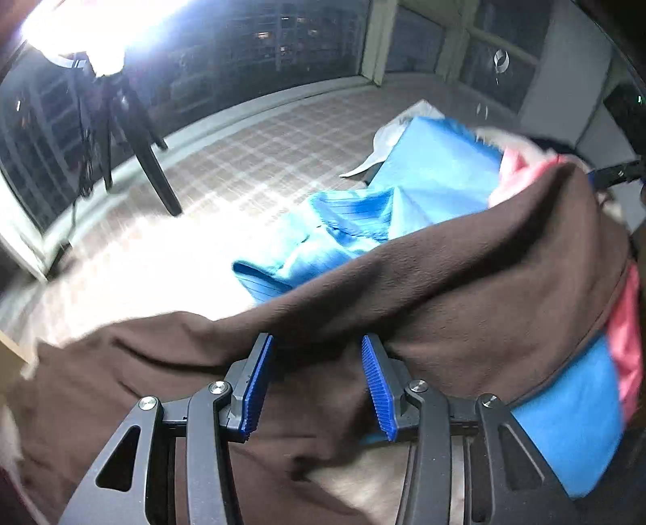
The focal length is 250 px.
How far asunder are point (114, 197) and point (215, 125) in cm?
21.1

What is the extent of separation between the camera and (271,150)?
356 millimetres

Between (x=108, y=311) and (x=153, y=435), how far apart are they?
245 mm

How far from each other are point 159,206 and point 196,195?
5.7 cm

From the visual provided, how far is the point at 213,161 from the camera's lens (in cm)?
33.6

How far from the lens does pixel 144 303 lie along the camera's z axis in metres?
0.211

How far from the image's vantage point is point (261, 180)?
315 millimetres

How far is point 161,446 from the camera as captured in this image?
0.155 feet

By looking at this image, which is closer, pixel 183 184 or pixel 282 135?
pixel 183 184

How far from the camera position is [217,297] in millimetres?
224

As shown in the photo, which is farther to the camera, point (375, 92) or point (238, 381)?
point (375, 92)

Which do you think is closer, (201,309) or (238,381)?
(238,381)

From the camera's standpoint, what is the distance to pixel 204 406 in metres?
0.061

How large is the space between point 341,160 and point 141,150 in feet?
0.918

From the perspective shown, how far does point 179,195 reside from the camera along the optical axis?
11.55 inches

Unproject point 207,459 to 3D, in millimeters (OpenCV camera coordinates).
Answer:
(-27, 44, 42)

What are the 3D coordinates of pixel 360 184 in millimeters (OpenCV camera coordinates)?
(55, -120, 327)
